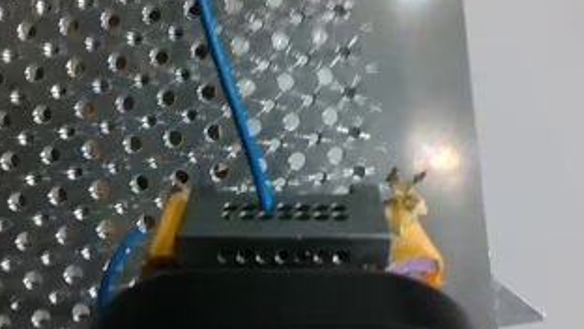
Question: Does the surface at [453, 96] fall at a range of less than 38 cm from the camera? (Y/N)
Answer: Y

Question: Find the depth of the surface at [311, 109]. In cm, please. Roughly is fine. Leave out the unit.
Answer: 30

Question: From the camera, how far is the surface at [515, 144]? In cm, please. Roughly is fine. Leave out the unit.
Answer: 32

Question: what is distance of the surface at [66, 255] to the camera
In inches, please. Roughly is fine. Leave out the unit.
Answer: 12

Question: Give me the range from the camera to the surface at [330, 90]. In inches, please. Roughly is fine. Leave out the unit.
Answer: 12

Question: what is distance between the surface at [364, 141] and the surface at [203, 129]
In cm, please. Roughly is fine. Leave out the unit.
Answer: 9

